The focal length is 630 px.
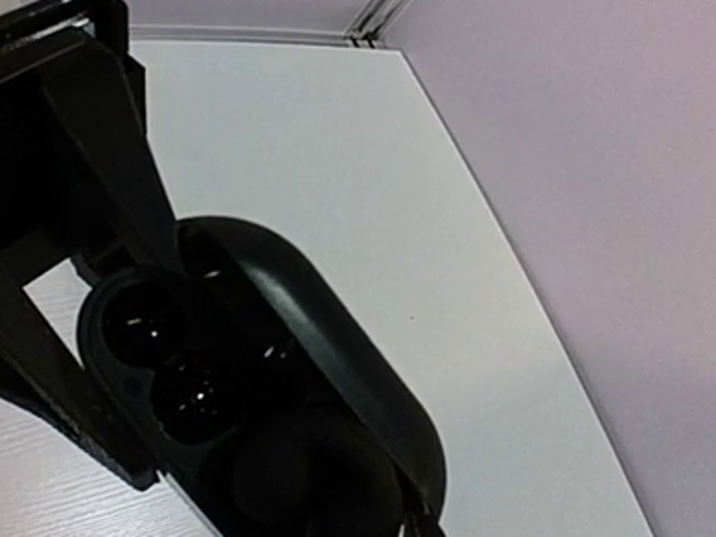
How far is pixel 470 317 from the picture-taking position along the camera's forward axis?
66.0 cm

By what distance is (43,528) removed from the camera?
1.156 feet

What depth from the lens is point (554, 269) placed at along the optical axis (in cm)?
72.2

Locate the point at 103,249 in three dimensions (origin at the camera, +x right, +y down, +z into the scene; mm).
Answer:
(-59, -4, 139)

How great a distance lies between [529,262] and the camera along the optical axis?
748 millimetres

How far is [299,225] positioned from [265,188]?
47mm

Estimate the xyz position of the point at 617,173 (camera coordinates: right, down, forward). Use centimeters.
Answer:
(28.2, -9.9, 63.7)

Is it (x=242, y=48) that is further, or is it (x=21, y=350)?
(x=242, y=48)

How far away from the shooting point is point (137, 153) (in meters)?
0.12

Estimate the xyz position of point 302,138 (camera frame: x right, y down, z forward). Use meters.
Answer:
(-0.058, -0.136, 0.647)

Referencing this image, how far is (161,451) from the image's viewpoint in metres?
0.10

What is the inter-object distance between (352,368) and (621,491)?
0.70 m

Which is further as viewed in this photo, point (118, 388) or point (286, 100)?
point (286, 100)

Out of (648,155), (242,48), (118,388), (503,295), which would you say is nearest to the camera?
(118,388)

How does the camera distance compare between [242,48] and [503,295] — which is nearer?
[242,48]

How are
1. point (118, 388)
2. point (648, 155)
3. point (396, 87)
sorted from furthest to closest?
point (396, 87)
point (648, 155)
point (118, 388)

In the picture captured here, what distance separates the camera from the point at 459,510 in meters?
0.54

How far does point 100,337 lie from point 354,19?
2.676 feet

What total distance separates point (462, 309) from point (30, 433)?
44.0 centimetres

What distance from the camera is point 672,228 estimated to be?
0.60 m

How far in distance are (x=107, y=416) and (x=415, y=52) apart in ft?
2.58

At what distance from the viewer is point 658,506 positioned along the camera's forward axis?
671 mm

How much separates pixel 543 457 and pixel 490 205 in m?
0.32
